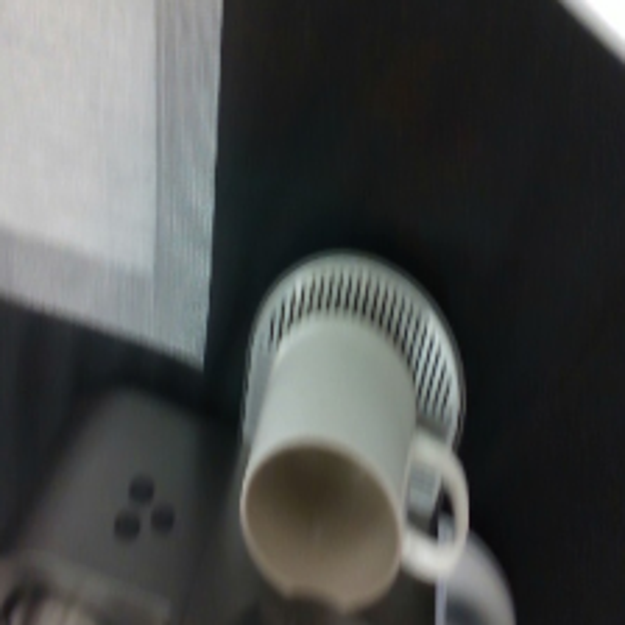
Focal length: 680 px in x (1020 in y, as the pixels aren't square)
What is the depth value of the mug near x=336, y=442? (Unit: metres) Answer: 0.367 m
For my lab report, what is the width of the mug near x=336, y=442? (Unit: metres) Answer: 0.110 m
